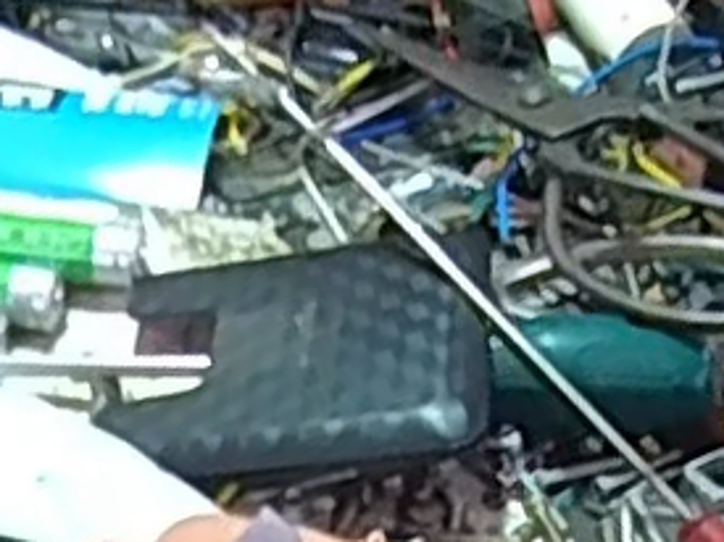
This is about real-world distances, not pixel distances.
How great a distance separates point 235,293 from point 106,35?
173 mm

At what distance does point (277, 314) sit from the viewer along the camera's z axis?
1.364 ft

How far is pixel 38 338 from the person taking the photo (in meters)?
0.44

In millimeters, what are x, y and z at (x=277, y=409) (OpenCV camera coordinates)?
(-21, 34, 388)

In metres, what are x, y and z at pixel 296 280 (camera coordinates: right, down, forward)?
(-0.018, 0.002, 0.428)

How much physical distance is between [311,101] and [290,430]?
0.17m

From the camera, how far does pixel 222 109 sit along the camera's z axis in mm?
525

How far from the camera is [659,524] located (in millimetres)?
381

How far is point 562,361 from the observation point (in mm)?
398

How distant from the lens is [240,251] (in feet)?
1.50

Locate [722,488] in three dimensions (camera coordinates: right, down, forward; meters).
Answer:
(0.089, 0.054, 0.398)

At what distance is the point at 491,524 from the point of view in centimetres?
38.6

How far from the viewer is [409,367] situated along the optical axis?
1.279ft

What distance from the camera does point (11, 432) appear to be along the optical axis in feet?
1.31
